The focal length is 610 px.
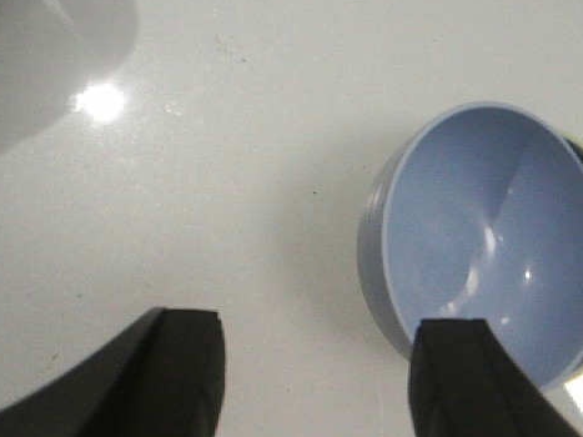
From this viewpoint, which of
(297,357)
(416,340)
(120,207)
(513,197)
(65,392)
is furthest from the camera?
(120,207)

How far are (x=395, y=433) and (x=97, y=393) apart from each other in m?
0.278

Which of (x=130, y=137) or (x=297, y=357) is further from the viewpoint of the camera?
(x=130, y=137)

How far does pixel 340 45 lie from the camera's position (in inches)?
14.38

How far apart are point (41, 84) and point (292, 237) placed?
180mm

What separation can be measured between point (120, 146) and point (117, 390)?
0.301 meters

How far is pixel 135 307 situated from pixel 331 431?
0.430 feet

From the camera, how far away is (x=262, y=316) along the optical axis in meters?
0.350

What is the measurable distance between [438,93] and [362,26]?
0.061m

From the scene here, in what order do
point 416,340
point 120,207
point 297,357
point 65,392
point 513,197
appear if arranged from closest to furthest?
point 65,392
point 416,340
point 513,197
point 297,357
point 120,207

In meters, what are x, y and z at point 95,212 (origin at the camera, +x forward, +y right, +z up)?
(0.368, -0.115, 0.003)

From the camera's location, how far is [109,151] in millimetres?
373

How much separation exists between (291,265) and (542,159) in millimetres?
147

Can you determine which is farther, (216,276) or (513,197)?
(216,276)

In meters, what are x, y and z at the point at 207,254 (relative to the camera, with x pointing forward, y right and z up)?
(0.358, -0.048, -0.021)

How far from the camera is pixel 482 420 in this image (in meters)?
0.084

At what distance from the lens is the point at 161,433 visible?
0.085m

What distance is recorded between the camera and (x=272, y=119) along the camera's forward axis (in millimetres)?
364

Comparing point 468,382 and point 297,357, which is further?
point 297,357

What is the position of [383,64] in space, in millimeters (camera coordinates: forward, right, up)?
(361, 55, 92)

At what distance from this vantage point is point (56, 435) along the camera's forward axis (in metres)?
0.077

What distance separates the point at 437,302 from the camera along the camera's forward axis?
337 millimetres

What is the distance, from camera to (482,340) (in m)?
0.102
